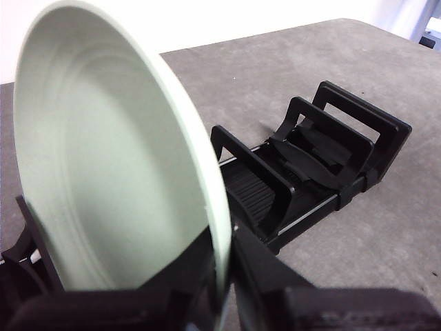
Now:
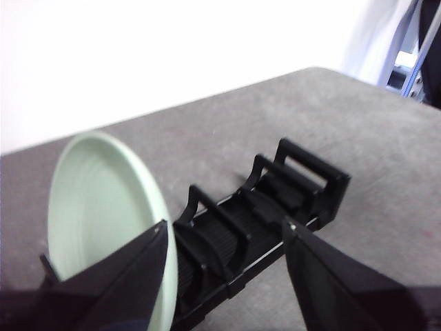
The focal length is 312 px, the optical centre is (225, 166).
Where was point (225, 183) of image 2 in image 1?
[249, 134]
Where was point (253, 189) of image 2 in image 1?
[285, 140]
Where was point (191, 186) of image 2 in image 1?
[214, 127]
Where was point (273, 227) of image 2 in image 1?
[310, 186]
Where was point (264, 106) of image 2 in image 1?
[291, 55]
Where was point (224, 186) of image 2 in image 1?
[248, 137]
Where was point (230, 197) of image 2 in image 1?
[257, 148]
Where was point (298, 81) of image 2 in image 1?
[327, 31]
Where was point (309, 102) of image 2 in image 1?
[342, 53]
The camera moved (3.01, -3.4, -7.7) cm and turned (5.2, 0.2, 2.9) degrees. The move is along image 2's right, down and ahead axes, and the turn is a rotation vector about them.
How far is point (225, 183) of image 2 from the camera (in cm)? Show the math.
Match in image 1: (249, 134)
Lens distortion: small
With the camera's turn undone = (249, 134) rotated by (-5.2, -0.2, -2.9) degrees = (247, 161)
Disparity in x = 247 - 225 = 22 px
Pixels from centre = 247 - 225 = 22 px
Depth = (focal length * move right - pixels from centre * move ahead) / disparity = (312 * 3.01 - 22 * (-7.7)) / 22 = (939.12 - (-169.4)) / 22 = 1108.52 / 22 = 50.4 cm
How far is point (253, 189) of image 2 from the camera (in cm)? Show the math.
Match in image 1: (285, 140)
Lens distortion: small
With the camera's turn undone = (285, 140) rotated by (-5.2, -0.2, -2.9) degrees = (283, 165)
Disparity in x = 283 - 253 = 30 px
Pixels from centre = 283 - 225 = 58 px
Depth = (focal length * move right - pixels from centre * move ahead) / disparity = (312 * 3.01 - 58 * (-7.7)) / 30 = (939.12 - (-446.6)) / 30 = 1385.72 / 30 = 46.2 cm
